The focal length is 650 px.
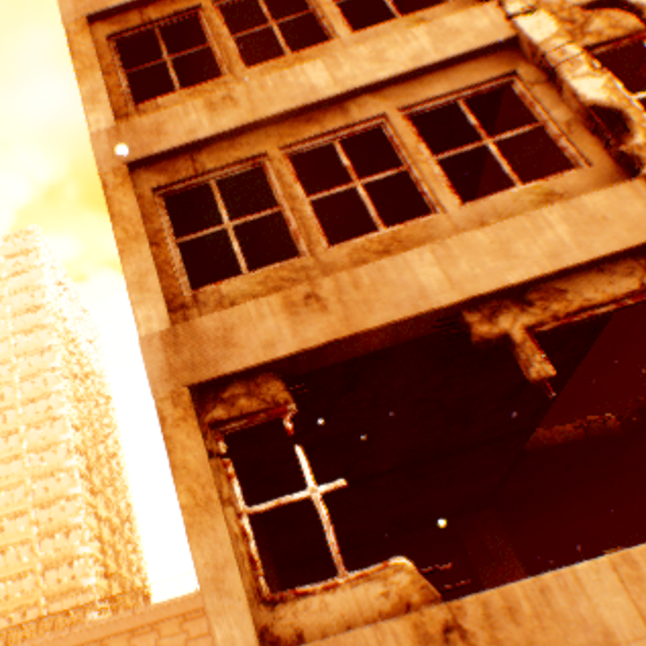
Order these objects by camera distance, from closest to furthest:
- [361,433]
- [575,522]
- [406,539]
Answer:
[361,433], [406,539], [575,522]

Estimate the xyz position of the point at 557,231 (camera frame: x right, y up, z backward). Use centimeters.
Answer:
(207, 82, -657)

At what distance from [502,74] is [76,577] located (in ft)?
196

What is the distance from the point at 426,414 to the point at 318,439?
1.53m

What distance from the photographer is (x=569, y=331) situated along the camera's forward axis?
831cm

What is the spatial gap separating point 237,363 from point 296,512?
19.4 feet

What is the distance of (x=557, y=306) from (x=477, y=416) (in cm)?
383

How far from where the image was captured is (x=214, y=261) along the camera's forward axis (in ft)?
31.7

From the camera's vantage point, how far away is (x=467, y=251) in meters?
6.47

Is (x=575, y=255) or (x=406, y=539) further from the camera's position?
(x=406, y=539)

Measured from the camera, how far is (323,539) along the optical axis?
13110mm

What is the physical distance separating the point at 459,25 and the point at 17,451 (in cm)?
6530

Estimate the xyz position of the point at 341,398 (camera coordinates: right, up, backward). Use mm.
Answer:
(168, -897, -7752)

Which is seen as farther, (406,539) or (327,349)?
(406,539)

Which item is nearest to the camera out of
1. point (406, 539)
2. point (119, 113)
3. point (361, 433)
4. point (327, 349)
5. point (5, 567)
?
point (327, 349)

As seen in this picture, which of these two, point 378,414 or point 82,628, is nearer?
point 378,414

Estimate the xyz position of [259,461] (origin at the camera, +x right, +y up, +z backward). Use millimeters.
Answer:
(-867, -1853, -8569)

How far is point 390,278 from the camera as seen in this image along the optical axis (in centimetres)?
634

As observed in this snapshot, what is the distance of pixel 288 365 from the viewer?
608 centimetres

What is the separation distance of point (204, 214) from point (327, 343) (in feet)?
11.9

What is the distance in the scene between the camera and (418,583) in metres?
5.02

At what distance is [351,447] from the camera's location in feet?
30.3

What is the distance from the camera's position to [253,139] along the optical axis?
7539mm
